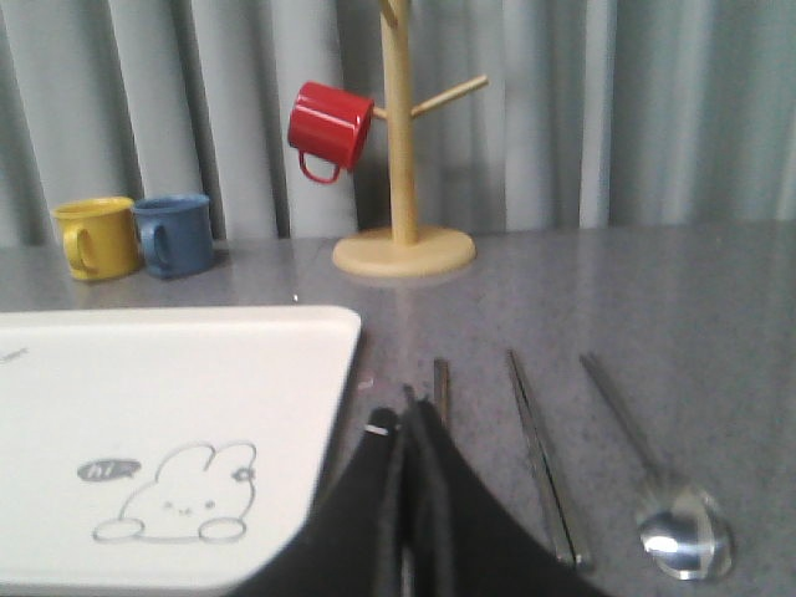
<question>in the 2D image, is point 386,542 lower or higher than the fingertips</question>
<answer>lower</answer>
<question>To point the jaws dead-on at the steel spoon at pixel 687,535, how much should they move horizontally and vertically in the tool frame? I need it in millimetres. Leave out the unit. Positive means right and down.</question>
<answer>(114, 111)</answer>
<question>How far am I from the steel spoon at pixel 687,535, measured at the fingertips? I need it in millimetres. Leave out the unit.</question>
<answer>188</answer>
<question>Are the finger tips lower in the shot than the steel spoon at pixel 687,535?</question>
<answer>no</answer>
